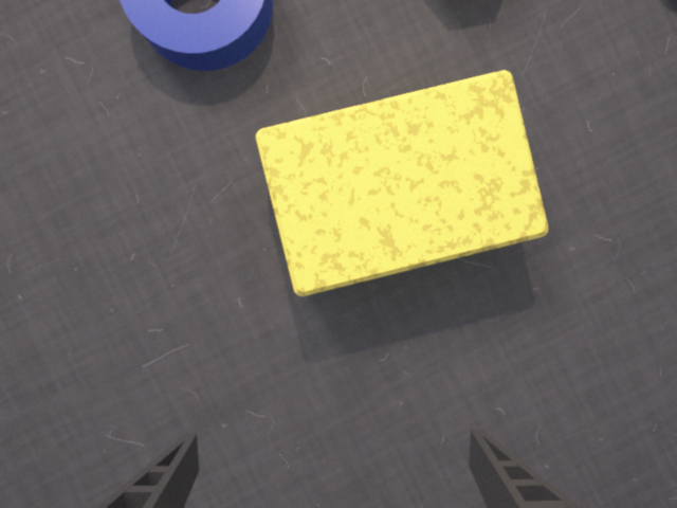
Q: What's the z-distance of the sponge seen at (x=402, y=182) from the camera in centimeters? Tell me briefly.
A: Depth: 17.7 centimetres.
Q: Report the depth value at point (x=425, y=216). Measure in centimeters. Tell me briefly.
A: Looks like 17.7 centimetres.
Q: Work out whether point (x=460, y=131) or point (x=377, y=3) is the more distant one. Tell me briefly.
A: Point (x=377, y=3).
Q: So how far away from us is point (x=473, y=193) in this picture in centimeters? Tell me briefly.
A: It's 17.7 centimetres away.
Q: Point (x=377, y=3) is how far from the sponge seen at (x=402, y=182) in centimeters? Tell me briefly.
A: Just about 9.8 centimetres.
